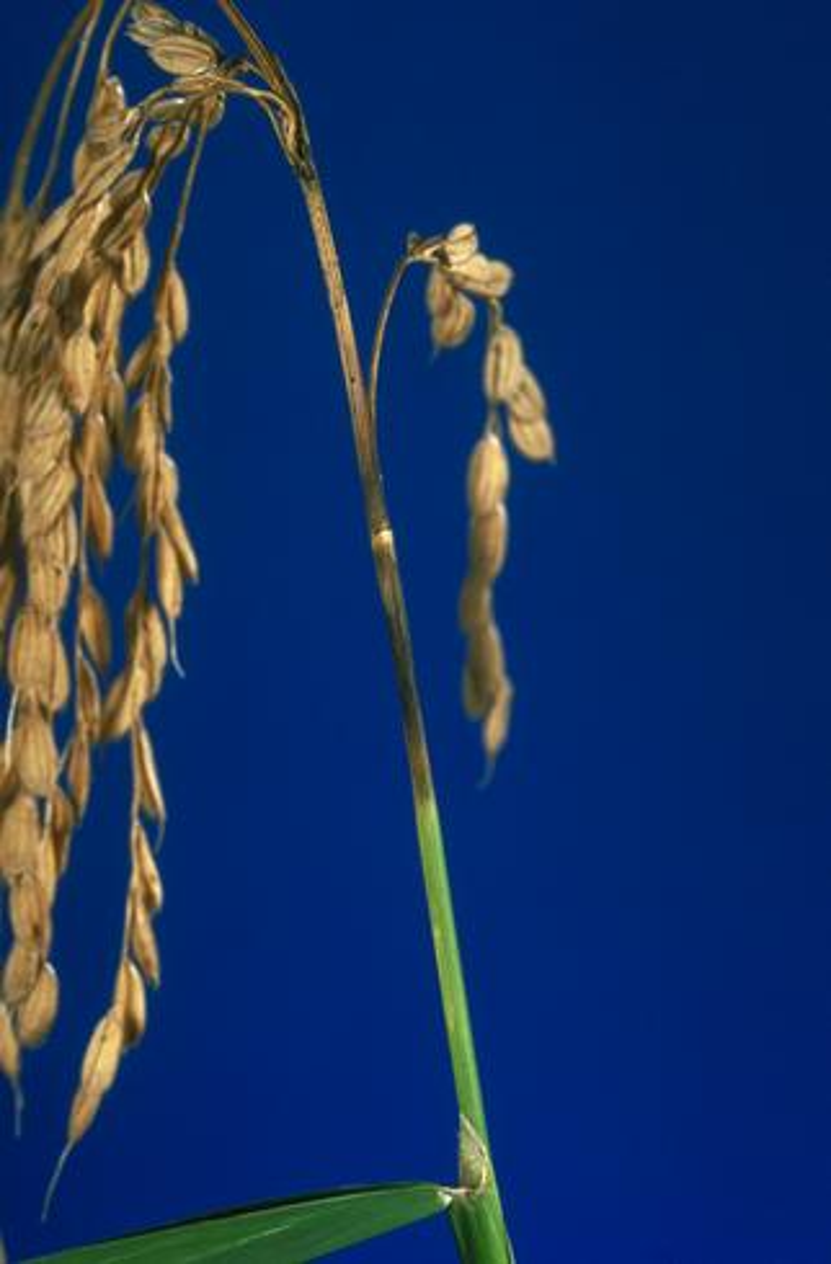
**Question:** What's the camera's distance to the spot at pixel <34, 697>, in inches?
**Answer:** 11.5 inches

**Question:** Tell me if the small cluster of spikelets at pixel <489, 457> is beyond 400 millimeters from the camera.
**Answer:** no

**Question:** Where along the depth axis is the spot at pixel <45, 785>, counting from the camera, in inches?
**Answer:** 11.4 inches

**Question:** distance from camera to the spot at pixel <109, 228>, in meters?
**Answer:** 0.290 meters

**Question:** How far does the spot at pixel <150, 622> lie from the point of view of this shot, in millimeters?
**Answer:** 299 millimeters

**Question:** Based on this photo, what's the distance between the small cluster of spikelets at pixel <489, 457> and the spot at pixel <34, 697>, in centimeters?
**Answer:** 5.1 centimeters

